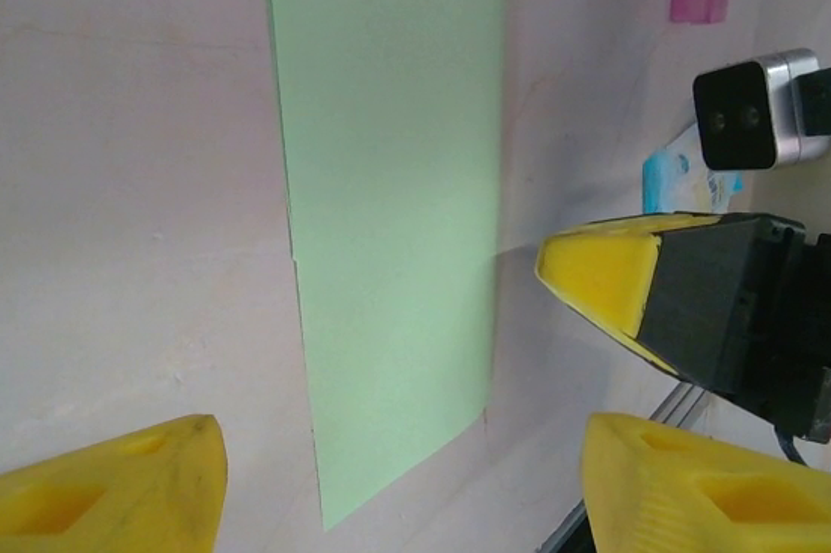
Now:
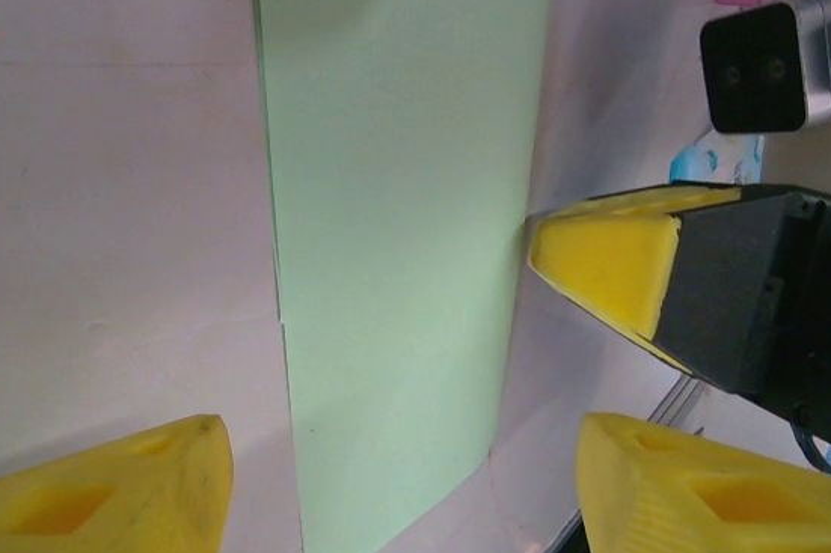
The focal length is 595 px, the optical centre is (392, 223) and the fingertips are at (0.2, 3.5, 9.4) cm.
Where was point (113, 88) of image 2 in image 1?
[170, 60]
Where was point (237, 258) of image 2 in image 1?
[258, 202]
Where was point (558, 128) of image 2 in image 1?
[526, 122]
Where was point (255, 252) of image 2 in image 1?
[272, 200]
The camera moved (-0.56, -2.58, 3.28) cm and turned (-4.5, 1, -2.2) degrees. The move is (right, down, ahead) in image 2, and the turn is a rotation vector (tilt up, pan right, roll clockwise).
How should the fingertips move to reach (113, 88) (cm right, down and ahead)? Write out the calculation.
Same point in image 1: (170, 60)
Lens distortion: small
Corrected for the turn = (170, 60) rotated by (4.5, -1, 2.2) degrees = (160, -2)
Parallax in y = -2 - 88 = -90 px
Pixels from centre = -2 - 223 = -225 px
Depth = (focal length * move down - pixels from centre * move ahead) / parallax = (595 * (-2.58) - (-225) * 3.28) / (-90) = (-1535.1 - (-738)) / (-90) = -797.1 / (-90) = 8.9 cm
Right of the camera = (x - centre x) * depth / focal length = (113 - 392) * 8.9 / 595 = -4.2 cm
Down from the camera = (y - centre y) * depth / focal length = (88 - 223) * 8.9 / 595 = -2.0 cm
Offset = (right, down, depth) - fingertips = (-4.2, -2.0, 8.9) - (0.2, 3.5, 9.4) = (-4.4, -5.5, -0.5) cm
If I closed now, would that point be between the fingertips? no
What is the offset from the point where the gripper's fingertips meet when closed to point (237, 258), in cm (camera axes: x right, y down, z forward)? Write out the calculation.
Same point in image 1: (258, 202)
Lens distortion: small
Corrected for the turn = (258, 202) rotated by (4.5, -1, 2.2) degrees = (248, 149)
Parallax in y = 149 - 258 = -109 px
Pixels from centre = 149 - 223 = -74 px
Depth = (focal length * move down - pixels from centre * move ahead) / parallax = (595 * (-2.58) - (-74) * 3.28) / (-109) = (-1535.1 - (-242.72)) / (-109) = -1292.38 / (-109) = 11.9 cm
Right of the camera = (x - centre x) * depth / focal length = (237 - 392) * 11.9 / 595 = -3.1 cm
Down from the camera = (y - centre y) * depth / focal length = (258 - 223) * 11.9 / 595 = 0.7 cm
Offset = (right, down, depth) - fingertips = (-3.1, 0.7, 11.9) - (0.2, 3.5, 9.4) = (-3.3, -2.8, 2.5) cm
If I closed now, would that point be between the fingertips? no
